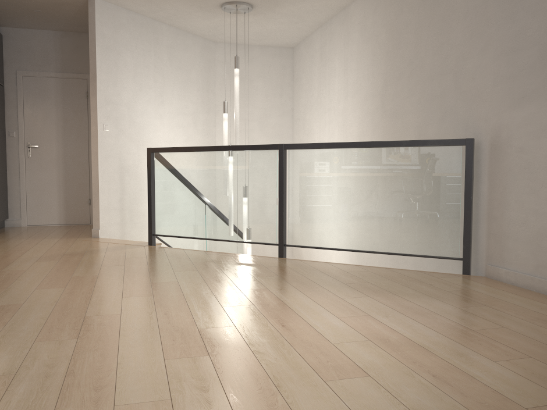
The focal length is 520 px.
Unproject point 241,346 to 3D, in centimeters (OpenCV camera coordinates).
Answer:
(-14, 61, 223)

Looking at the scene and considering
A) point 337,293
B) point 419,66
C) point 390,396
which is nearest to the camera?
point 390,396

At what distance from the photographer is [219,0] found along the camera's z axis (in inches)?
232

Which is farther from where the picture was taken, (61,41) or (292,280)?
(61,41)

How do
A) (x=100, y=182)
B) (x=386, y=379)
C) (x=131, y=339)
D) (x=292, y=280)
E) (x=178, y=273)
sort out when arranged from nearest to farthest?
(x=386, y=379)
(x=131, y=339)
(x=292, y=280)
(x=178, y=273)
(x=100, y=182)

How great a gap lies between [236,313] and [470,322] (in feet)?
3.94

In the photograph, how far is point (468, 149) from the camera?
3731mm

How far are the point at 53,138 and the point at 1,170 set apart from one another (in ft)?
2.66

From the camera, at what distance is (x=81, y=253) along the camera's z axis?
190 inches

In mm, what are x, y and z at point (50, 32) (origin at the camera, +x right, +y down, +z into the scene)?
(-3062, -2370, 7152)

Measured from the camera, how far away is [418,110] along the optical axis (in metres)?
4.57

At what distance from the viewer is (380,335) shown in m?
2.37

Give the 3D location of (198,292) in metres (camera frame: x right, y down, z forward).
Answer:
(-0.47, 0.55, 3.23)

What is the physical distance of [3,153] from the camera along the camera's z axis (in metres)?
6.91

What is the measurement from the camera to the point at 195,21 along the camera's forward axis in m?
6.70

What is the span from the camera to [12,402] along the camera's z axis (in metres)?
1.68

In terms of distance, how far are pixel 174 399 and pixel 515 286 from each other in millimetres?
2577

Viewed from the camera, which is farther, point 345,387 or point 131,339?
point 131,339

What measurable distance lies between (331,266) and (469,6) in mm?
2244

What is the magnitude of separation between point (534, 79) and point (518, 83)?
139 mm

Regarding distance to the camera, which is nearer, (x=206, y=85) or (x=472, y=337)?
(x=472, y=337)

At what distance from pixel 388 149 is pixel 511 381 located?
8.04 ft

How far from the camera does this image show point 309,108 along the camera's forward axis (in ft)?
24.2
